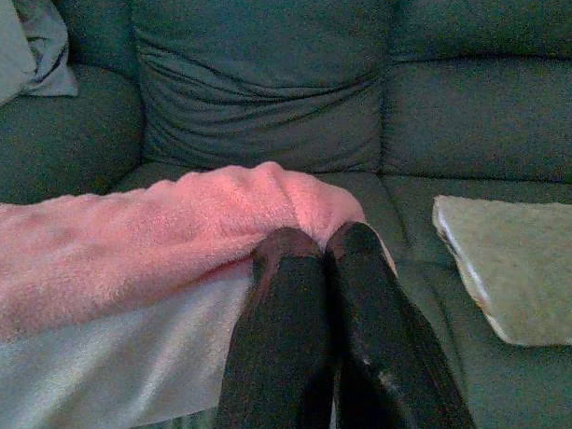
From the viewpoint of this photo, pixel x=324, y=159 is 73 cm away.
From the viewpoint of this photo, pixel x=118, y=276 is 9 cm away.
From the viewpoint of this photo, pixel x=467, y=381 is 39 cm away.
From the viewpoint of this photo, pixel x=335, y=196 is 11 cm away.
